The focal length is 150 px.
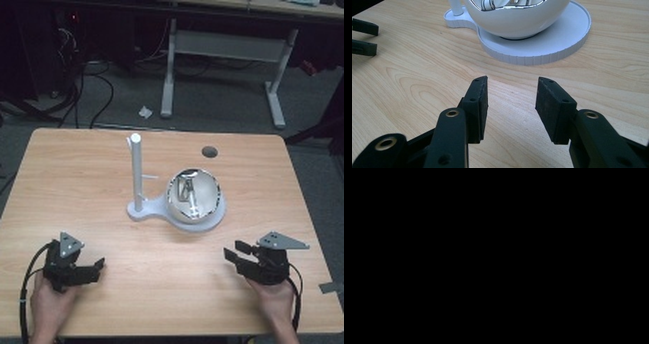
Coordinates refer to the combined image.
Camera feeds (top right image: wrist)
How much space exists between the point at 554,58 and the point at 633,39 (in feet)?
0.350

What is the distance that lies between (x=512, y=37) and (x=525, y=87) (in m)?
0.066

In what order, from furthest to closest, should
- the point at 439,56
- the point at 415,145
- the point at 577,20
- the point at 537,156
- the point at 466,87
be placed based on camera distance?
the point at 439,56
the point at 577,20
the point at 466,87
the point at 537,156
the point at 415,145

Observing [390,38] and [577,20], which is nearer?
[577,20]

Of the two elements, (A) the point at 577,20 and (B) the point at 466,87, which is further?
(A) the point at 577,20

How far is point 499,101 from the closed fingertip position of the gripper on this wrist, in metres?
0.059

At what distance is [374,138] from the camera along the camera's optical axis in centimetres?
16.7

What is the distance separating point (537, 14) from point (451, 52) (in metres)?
0.144

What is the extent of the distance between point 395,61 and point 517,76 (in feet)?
0.673

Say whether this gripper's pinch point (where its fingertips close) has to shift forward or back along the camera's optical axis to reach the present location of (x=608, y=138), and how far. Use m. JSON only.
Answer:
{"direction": "back", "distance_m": 0.057}

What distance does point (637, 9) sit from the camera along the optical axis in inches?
9.10

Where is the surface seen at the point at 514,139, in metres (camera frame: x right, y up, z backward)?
(0.014, -0.051, -0.141)

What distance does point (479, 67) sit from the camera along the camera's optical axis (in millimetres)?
208

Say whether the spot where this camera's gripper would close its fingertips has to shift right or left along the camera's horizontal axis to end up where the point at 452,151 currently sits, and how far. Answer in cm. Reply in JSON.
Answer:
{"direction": "left", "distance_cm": 2.4}

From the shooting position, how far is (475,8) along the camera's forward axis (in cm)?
16.5

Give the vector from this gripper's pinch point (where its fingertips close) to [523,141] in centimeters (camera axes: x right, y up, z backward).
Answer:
(1.3, -4.6, -2.6)

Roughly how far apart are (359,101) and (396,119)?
79mm

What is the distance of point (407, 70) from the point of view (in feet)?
0.758

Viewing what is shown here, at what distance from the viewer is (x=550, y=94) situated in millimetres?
84

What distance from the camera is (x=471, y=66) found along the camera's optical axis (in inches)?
8.37

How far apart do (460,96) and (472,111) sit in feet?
0.373

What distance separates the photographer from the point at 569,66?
0.184m

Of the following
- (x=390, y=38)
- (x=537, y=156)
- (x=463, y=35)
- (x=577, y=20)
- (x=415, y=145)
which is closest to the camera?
(x=415, y=145)

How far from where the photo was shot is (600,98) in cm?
15.2

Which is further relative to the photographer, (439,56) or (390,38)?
(390,38)

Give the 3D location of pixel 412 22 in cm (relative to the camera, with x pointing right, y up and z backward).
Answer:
(-19.2, 13.4, -33.1)

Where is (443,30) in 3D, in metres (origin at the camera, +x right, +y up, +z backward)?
(-0.108, 0.101, -0.287)
